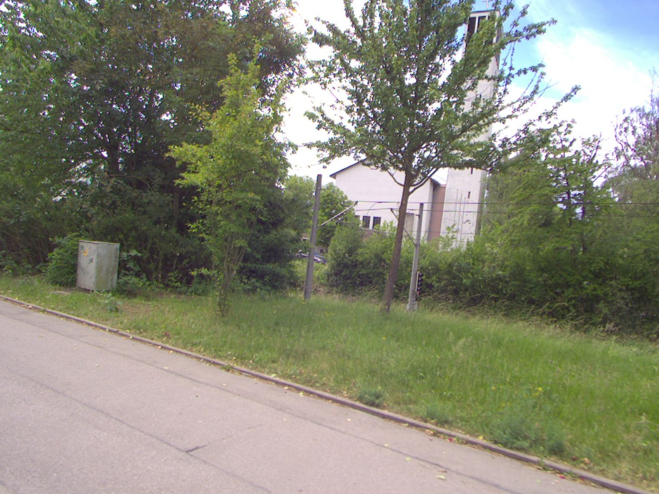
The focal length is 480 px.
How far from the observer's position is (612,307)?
83.2 feet

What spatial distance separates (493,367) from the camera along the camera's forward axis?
19.7ft

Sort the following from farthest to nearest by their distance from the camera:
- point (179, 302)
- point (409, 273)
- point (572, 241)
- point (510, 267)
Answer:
point (409, 273) > point (510, 267) > point (572, 241) > point (179, 302)

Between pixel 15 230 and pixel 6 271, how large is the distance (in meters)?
1.03

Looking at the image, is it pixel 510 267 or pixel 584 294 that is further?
pixel 510 267

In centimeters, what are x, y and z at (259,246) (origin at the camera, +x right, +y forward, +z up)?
(-195, 1359, 2)

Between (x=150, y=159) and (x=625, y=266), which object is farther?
(x=625, y=266)

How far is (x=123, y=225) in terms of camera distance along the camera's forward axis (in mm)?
12375

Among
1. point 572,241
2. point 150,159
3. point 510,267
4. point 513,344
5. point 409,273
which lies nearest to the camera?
point 513,344

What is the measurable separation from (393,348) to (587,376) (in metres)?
2.51

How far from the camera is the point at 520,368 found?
6320 mm

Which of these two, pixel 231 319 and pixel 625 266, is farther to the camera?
pixel 625 266

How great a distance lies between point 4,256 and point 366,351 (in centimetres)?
1065

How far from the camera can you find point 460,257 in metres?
31.1

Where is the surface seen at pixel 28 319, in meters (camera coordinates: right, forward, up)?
(-4.59, 7.42, -1.07)

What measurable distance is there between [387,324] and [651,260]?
2249 cm

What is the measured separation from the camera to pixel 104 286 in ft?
34.6

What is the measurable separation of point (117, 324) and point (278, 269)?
6.56m

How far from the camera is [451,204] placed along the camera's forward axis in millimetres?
65848

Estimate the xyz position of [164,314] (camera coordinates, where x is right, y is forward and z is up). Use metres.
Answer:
(-2.88, 8.42, -1.14)

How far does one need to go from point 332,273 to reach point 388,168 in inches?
1124

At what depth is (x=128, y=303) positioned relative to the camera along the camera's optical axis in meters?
9.89

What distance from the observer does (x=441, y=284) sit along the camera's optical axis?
1290 inches
